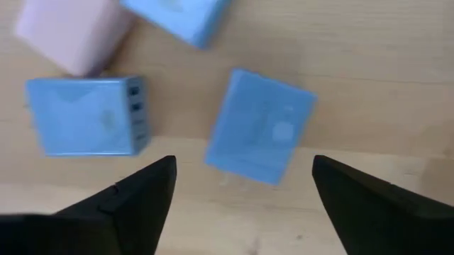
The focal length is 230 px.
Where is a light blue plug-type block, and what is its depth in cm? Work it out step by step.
Pixel: (89, 110)
Edges: (87, 79), (88, 155)
Size in the image = sqrt((88 - 87)^2 + (155 - 79)^2) = 76 px
Real size: about 4.2 cm
Depth = focal length * real size / size in the image = 230 * 4.2 / 76 = 12.7 cm
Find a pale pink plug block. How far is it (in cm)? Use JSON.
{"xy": [74, 29], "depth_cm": 11.3}
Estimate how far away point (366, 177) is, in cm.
8.0
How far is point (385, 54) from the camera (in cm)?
12.6
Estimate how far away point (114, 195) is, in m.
0.066
